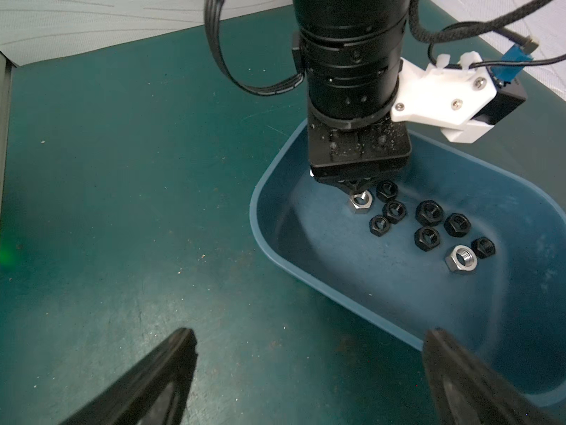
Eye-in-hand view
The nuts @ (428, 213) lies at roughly 250 mm from the camera.
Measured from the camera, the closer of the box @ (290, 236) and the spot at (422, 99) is the spot at (422, 99).
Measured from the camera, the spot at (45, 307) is 230 mm away.
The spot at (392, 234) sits 247 mm from the camera.
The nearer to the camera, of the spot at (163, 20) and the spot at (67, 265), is the spot at (67, 265).
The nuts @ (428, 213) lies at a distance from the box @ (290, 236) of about 154 mm.
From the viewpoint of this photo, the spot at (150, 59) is 393 mm away.
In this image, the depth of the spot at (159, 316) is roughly 222 mm.
